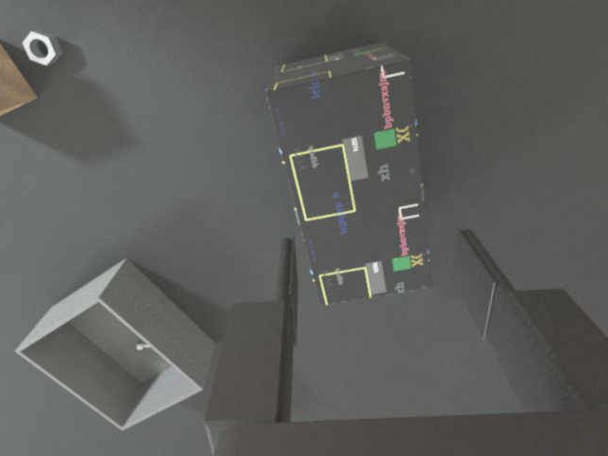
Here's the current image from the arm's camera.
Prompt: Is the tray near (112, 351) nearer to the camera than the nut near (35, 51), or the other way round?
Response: The nut

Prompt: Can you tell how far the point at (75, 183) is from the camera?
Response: 11.7 inches

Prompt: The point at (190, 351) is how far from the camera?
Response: 13.2 inches

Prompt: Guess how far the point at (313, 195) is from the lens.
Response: 8.2 inches

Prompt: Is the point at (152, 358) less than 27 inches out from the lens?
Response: Yes

